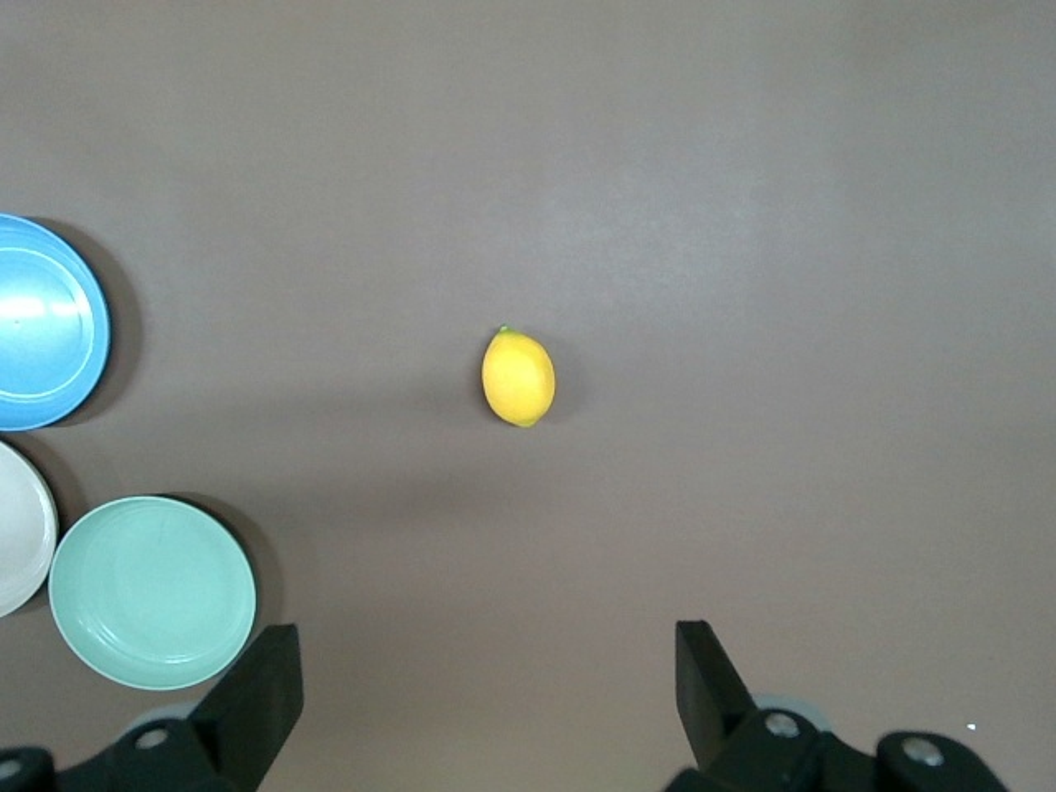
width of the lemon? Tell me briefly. I'd estimate 66 millimetres.
